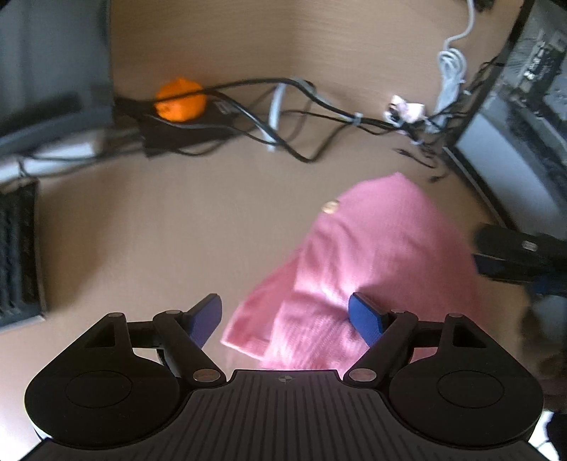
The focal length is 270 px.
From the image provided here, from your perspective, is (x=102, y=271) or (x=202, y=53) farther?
(x=202, y=53)

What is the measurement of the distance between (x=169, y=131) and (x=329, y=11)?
0.809 ft

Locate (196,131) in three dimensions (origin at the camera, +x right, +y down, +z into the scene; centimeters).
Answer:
(-9.6, -11.5, 27.1)

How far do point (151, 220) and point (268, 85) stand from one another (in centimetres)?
22.3

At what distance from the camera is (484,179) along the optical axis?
1.091ft

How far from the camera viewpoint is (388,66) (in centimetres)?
32.4

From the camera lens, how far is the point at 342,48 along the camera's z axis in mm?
291

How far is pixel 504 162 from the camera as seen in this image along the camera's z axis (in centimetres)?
29.0

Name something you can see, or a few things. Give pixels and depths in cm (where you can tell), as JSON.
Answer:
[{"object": "computer case", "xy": [514, 149]}, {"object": "small button", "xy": [331, 207]}, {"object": "pink ribbed garment", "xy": [376, 262]}, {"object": "keyboard", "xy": [18, 248]}, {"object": "wooden desk", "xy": [177, 220], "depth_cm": 23.5}]

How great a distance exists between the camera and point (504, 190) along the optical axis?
0.983 feet

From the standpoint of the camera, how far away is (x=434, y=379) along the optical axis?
0.05 metres

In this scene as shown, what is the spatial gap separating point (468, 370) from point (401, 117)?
1.352ft

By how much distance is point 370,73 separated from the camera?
1.085ft

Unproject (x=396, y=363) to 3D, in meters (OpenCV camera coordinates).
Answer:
(0.033, 0.037, 0.066)

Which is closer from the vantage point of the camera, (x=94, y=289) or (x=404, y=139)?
(x=94, y=289)

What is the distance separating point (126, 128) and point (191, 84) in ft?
0.31

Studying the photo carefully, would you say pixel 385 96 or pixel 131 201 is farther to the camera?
pixel 385 96

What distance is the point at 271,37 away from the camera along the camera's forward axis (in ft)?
0.85
